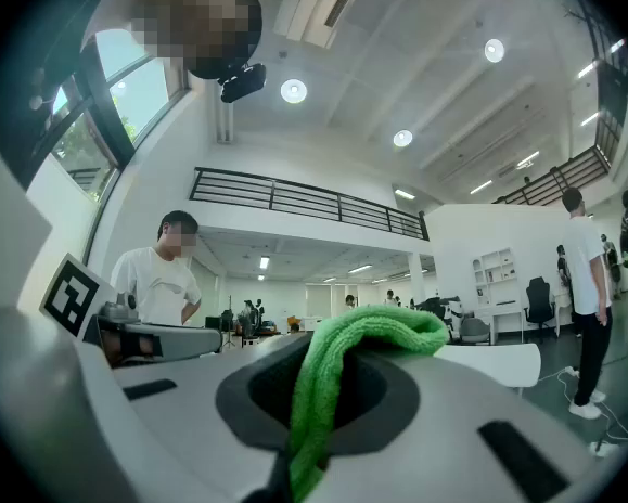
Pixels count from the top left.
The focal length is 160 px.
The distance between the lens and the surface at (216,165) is 3.04 m.
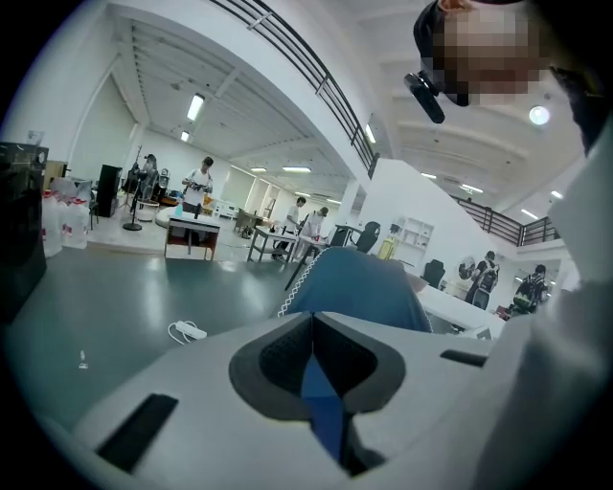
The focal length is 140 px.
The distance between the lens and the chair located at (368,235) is 1.78 m.
